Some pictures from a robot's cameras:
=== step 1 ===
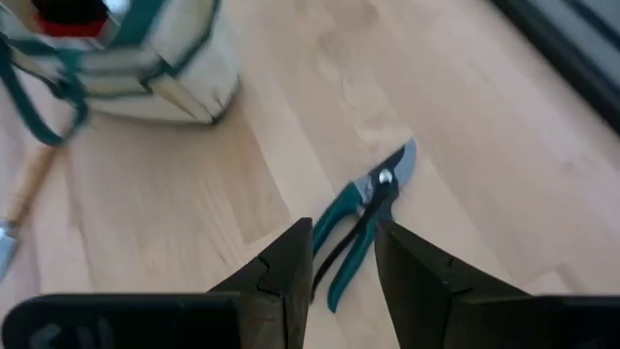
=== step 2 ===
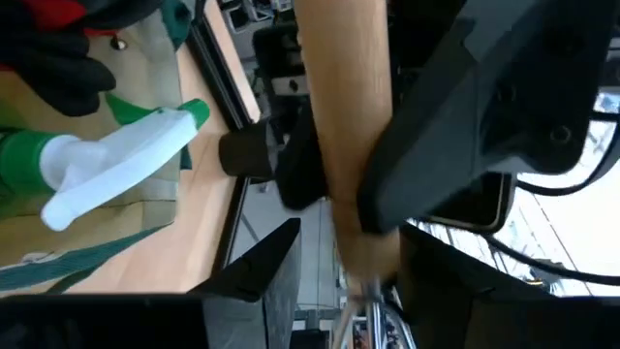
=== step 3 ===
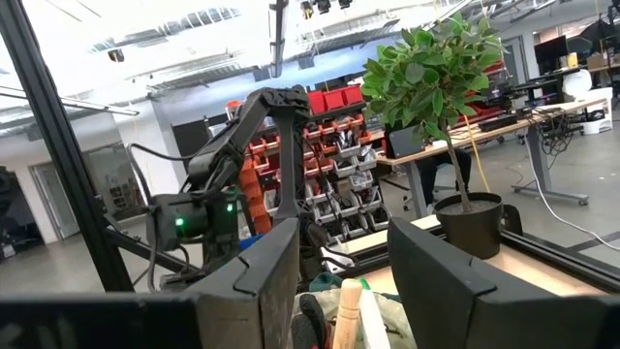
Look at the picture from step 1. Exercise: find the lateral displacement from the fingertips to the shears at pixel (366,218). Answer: right 0.036 meters
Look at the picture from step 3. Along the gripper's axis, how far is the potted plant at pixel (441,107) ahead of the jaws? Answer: 0.385 meters
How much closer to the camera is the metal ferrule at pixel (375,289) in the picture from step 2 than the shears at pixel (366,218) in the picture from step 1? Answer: 0.185 meters
